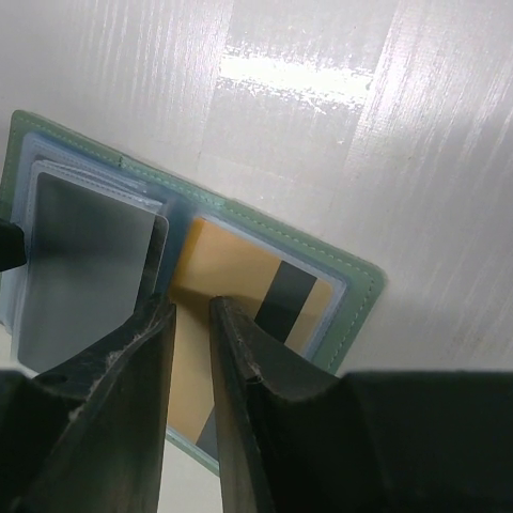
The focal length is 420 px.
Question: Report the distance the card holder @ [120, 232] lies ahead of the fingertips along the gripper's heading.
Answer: 28 millimetres

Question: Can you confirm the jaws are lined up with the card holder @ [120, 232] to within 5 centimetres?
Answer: yes

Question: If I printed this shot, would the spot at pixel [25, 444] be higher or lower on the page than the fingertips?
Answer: lower

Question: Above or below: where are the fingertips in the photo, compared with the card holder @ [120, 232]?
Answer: below

